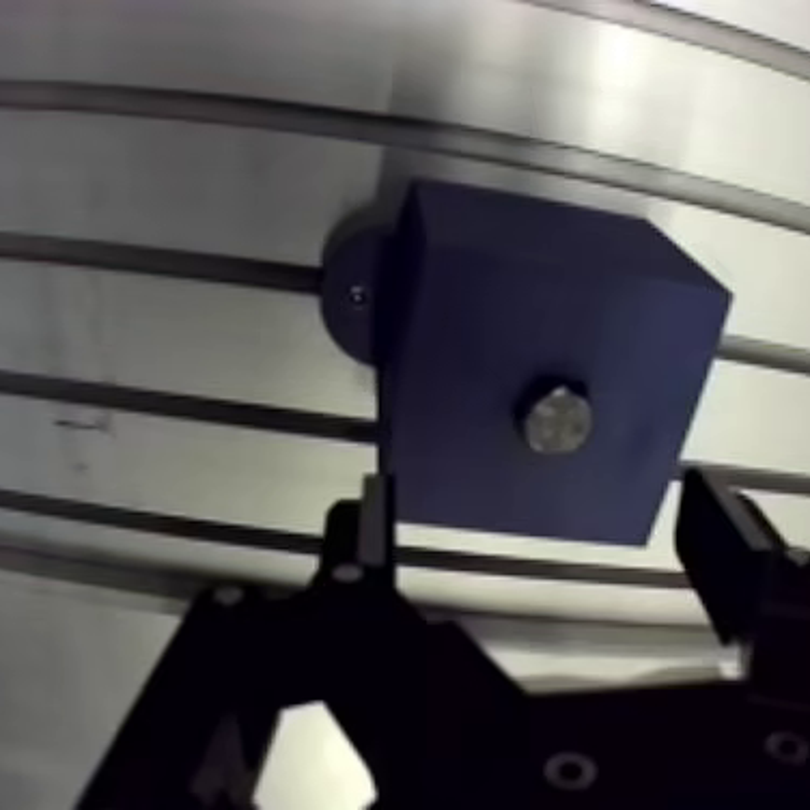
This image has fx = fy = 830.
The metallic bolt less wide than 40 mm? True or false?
true
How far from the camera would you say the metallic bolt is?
194 mm
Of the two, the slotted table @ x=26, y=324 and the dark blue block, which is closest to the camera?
the dark blue block
